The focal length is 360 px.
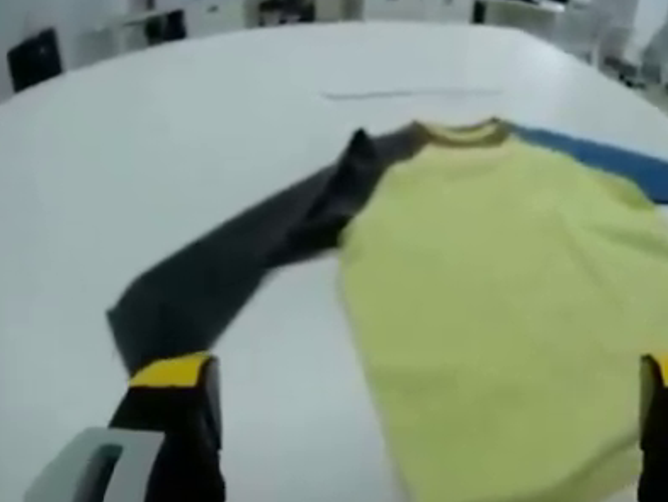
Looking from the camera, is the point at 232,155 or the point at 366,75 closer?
the point at 232,155

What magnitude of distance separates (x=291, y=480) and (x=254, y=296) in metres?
0.132

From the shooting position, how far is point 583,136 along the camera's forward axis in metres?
0.410

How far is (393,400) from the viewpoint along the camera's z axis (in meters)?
0.198

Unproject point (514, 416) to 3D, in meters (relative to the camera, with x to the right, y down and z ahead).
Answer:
(0.098, 0.101, 0.177)

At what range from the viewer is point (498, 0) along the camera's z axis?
6.406 feet

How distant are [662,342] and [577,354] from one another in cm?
8.2

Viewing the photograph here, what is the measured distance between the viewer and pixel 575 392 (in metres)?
0.178

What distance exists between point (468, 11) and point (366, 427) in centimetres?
267.1

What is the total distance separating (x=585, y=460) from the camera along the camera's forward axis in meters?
0.144

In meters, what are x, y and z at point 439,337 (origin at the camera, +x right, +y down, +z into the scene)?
(0.066, 0.057, 0.223)

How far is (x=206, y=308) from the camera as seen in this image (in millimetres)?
252

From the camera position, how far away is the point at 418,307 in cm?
24.1

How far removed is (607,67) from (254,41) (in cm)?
327.3

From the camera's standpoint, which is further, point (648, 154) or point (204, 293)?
point (648, 154)

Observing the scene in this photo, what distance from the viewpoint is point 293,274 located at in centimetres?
27.3

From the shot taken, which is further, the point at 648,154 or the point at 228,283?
the point at 648,154

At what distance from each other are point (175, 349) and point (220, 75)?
561 mm

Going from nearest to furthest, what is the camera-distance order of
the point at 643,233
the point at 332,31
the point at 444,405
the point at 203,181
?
the point at 444,405 < the point at 643,233 < the point at 203,181 < the point at 332,31

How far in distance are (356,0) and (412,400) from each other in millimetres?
2565

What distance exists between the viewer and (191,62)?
2.312ft

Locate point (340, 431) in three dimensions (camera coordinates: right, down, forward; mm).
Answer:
(-2, 103, 189)

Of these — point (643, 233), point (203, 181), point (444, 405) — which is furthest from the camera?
point (203, 181)
